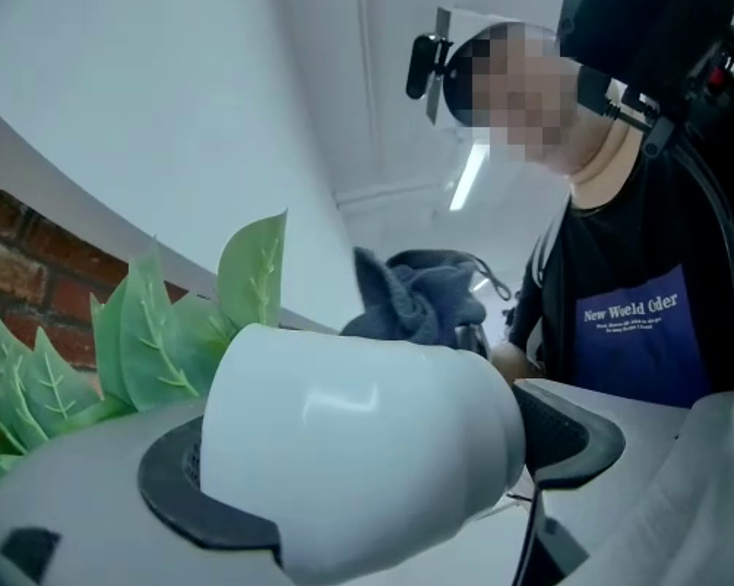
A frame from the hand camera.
[request] How much extra depth does the spot at pixel (464, 195) have over the spot at pixel (436, 390) in inches? Reply in plain English.
[reply] Roughly 98.6 inches farther from the camera.
[request] Depth check: which is nearer the camera, the spot at pixel (377, 370) or the spot at pixel (483, 170)? Reply in plain English.
[reply] That's the spot at pixel (377, 370).
[request] What's the z-distance of the spot at pixel (187, 266) from the camera in inches? Reply in plain English.
[reply] That's 11.6 inches.
